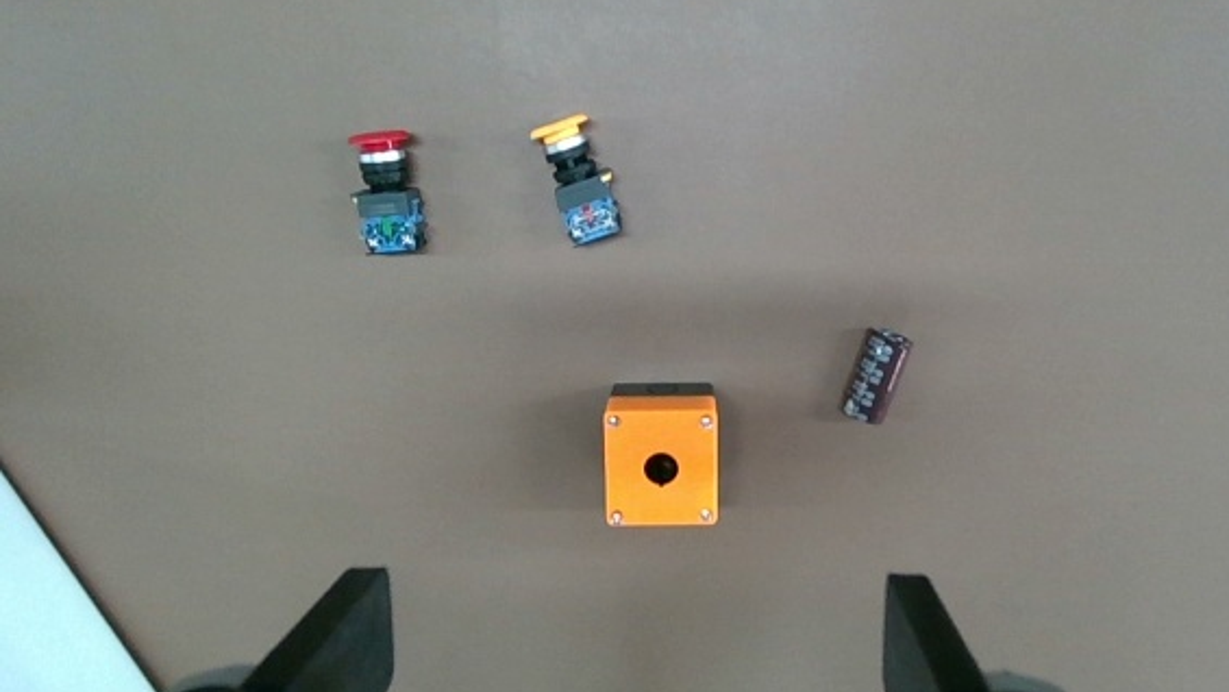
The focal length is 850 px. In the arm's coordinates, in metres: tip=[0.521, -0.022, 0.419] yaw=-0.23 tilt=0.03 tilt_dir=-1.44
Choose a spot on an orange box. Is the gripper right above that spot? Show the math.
Orange box: pixel (662, 455)
Going straight down, the gripper lands at: (672, 285)
Offset right in the image ≈ -0.008 m
Offset up in the image ≈ -0.105 m
Image right, in the arm's axes = (cos(yaw), sin(yaw)) = (cos(-0.23), sin(-0.23)) = (0.974, -0.228)
Image up, in the arm's axes = (-sin(yaw), cos(yaw)) = (0.228, 0.974)
Move = offset right × image right + offset up × image up = -0.008 × (0.974, -0.228) + (-0.105) × (0.228, 0.974) = (-0.032, -0.100) m
Target = tip + move = (0.521, -0.022) + (-0.032, -0.100) = (0.489, -0.122) m
Distance to move = √((-0.032)² + (-0.100)²) = 0.105 m
Lined up (within 0.02 m)? 0.105 ≥ 0.02, so no
